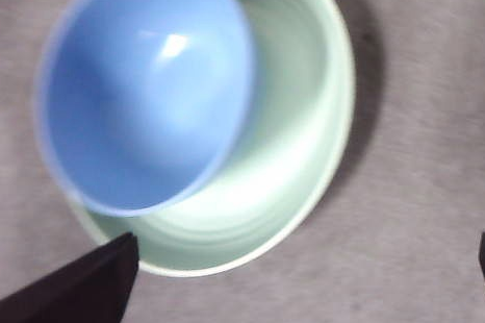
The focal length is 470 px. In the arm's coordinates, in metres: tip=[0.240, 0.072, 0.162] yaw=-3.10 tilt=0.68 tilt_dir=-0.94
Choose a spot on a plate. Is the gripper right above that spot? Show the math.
Plate: pixel (300, 94)
Spot straight below the gripper: (415, 234)
Error right in the image ≈ -0.065 m
Error up in the image ≈ 0.081 m
Image right, in the arm's axes = (cos(yaw), sin(yaw)) = (cos(-3.10), sin(-3.10)) = (-0.999, -0.042)
Image up, in the arm's axes = (-sin(yaw), cos(yaw)) = (0.042, -0.999)
Move = error right * image right + error up * image up = -0.065 * (-0.999, -0.042) + 0.081 * (0.042, -0.999) = (0.068, -0.078) m
Goal = tip + move = (0.240, 0.072) + (0.068, -0.078) = (0.308, -0.006) m
Length of the move = sqrt(0.068^2 + (-0.078)^2) = 0.103 m
Lined up (within 0.02 m)? 0.103 >= 0.02, so no
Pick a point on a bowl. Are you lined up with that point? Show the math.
Bowl: pixel (145, 89)
Spot straight below the gripper: (415, 234)
Error right in the image ≈ -0.169 m
Error up in the image ≈ 0.090 m
Image right, in the arm's axes = (cos(yaw), sin(yaw)) = (cos(-3.10), sin(-3.10)) = (-0.999, -0.042)
Image up, in the arm's axes = (-sin(yaw), cos(yaw)) = (0.042, -0.999)
Move = error right * image right + error up * image up = -0.169 * (-0.999, -0.042) + 0.090 * (0.042, -0.999) = (0.173, -0.083) m
Goal = tip + move = (0.240, 0.072) + (0.173, -0.083) = (0.413, -0.011) m
Length of the move = sqrt(0.173^2 + (-0.083)^2) = 0.192 m
Lined up (within 0.02 m)? 0.192 >= 0.02, so no
